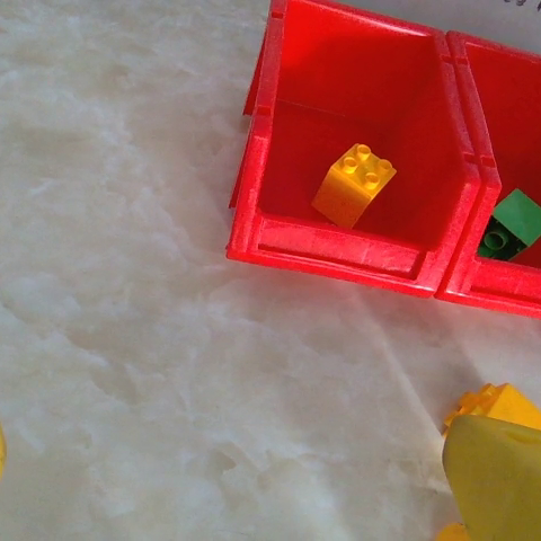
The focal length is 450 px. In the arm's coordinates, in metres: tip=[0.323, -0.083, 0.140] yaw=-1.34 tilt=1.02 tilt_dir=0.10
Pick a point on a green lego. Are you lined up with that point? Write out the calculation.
Green lego: pixel (519, 222)
Spot straight below the gripper: (163, 493)
Error right in the image ≈ 0.209 m
Error up in the image ≈ 0.156 m
Image right, in the arm's axes = (cos(yaw), sin(yaw)) = (cos(-1.34), sin(-1.34)) = (0.229, -0.973)
Image up, in the arm's axes = (-sin(yaw), cos(yaw)) = (0.973, 0.229)
Move = error right × image right + error up × image up = 0.209 × (0.229, -0.973) + 0.156 × (0.973, 0.229) = (0.200, -0.168) m
New position = tip + move = (0.323, -0.083) + (0.200, -0.168) = (0.523, -0.251) m
Distance to move = √(0.200² + (-0.168)²) = 0.261 m
Lined up (within 0.02 m)? 0.261 ≥ 0.02, so no
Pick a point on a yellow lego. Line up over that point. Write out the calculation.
Yellow lego: pixel (358, 175)
Spot straight below the gripper: (163, 493)
Error right in the image ≈ 0.100 m
Error up in the image ≈ 0.171 m
Image right, in the arm's axes = (cos(yaw), sin(yaw)) = (cos(-1.34), sin(-1.34)) = (0.229, -0.973)
Image up, in the arm's axes = (-sin(yaw), cos(yaw)) = (0.973, 0.229)
Move = error right × image right + error up × image up = 0.100 × (0.229, -0.973) + 0.171 × (0.973, 0.229) = (0.189, -0.058) m
New position = tip + move = (0.323, -0.083) + (0.189, -0.058) = (0.512, -0.141) m
Distance to move = √(0.189² + (-0.058)²) = 0.198 m
Lined up already (within 0.02 m)? 0.198 ≥ 0.02, so no
